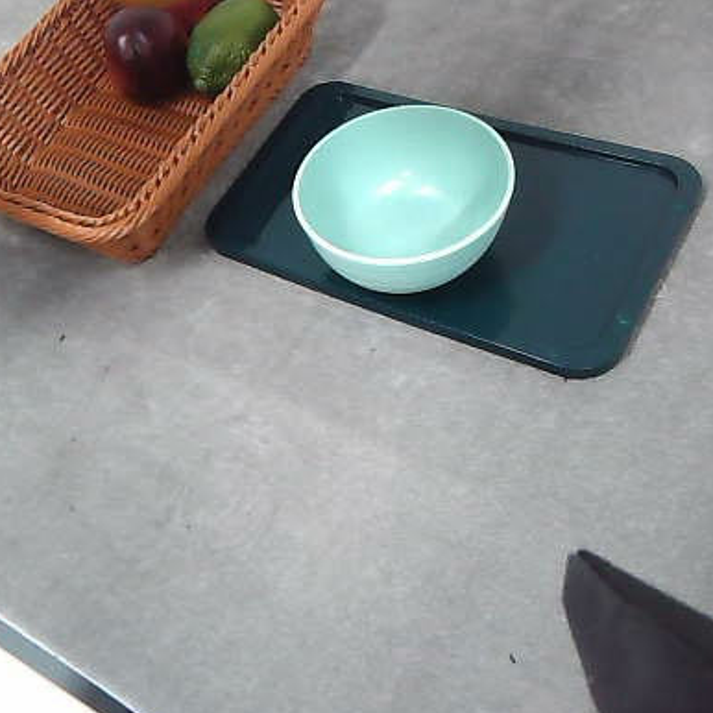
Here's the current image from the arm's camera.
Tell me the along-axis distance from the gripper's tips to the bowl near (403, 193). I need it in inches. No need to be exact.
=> The bowl near (403, 193) is 16 in ahead.
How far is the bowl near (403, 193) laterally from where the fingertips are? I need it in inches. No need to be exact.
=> 3 in to the right, more or less.
